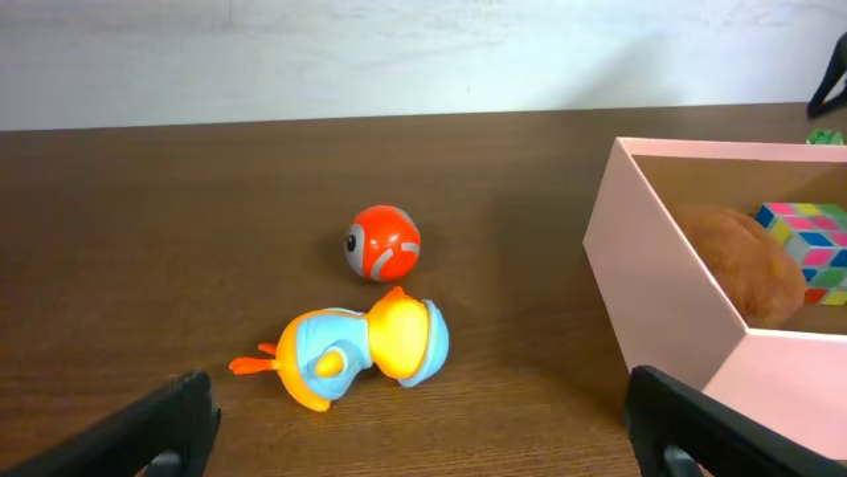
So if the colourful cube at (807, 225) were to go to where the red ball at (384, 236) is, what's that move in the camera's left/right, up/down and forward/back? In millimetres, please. Left 309 millimeters / down 8 millimeters / forward 1 millimeter.
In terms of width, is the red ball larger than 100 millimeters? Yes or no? No.
